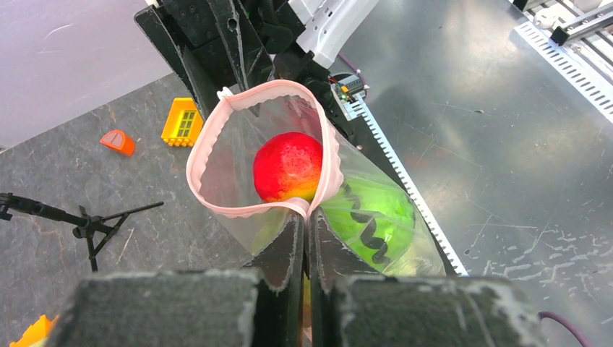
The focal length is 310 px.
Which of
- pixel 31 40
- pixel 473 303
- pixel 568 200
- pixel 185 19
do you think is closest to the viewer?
pixel 473 303

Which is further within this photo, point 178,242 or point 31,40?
point 31,40

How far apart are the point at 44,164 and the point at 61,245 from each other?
218 millimetres

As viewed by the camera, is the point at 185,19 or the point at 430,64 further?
the point at 430,64

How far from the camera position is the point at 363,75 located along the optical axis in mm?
639

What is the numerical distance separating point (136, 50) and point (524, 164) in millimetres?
820

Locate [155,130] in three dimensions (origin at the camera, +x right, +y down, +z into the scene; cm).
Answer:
(-34.3, -9.7, 68.2)

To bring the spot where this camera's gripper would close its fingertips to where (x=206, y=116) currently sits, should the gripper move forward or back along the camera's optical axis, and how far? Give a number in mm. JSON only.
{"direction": "forward", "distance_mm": 130}

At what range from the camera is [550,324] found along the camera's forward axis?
0.421 meters

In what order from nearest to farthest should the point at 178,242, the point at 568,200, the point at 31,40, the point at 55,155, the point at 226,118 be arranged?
the point at 226,118 → the point at 568,200 → the point at 178,242 → the point at 31,40 → the point at 55,155

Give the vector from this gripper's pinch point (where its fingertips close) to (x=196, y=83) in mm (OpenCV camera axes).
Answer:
(-103, -101, 133)

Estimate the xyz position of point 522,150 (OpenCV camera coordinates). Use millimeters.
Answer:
(354, -41, 521)

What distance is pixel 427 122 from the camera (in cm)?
57.2

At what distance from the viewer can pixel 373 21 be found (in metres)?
0.691

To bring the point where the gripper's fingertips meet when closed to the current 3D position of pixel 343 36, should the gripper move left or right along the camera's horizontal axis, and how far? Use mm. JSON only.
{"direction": "right", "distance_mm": 52}

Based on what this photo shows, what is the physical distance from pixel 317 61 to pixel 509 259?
419mm

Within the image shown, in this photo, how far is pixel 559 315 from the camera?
0.423m

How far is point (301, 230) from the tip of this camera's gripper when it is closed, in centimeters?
3.6

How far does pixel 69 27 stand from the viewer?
2.030ft

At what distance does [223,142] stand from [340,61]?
537 millimetres

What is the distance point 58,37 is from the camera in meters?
0.626

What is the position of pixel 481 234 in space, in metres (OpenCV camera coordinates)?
(0.263, 0.093, 0.481)

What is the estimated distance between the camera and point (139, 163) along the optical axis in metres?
0.653

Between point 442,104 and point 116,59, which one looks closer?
point 442,104

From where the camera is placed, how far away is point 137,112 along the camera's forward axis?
71.2 cm

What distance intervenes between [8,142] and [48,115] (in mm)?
135

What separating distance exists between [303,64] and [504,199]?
1.258ft
